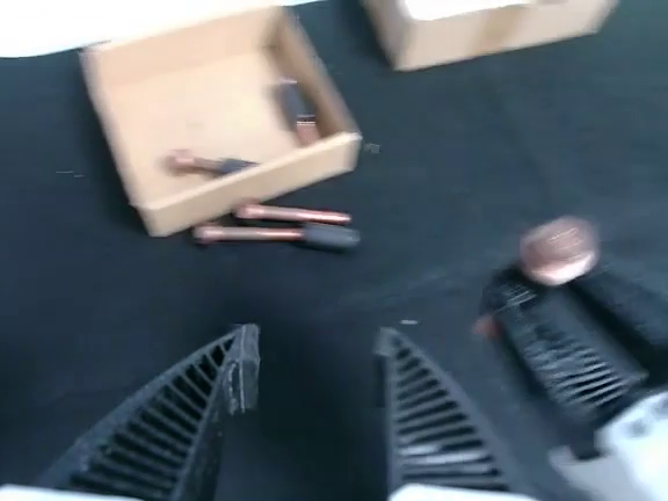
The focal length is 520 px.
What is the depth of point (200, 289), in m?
0.352
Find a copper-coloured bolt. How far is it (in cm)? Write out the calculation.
Pixel: (248, 211)
Edge pixels: (234, 210), (350, 216)
Apparent span = sqrt((350 - 234)^2 + (216 - 210)^2) = 116 px
Physical span: about 8.1 cm
Distance from the camera = focal length * physical span / apparent span = 520 * 8.1 / 116 = 36.3 cm
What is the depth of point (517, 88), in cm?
42.4
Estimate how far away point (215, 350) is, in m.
0.119
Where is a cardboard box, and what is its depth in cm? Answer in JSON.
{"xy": [193, 87], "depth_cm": 41.0}
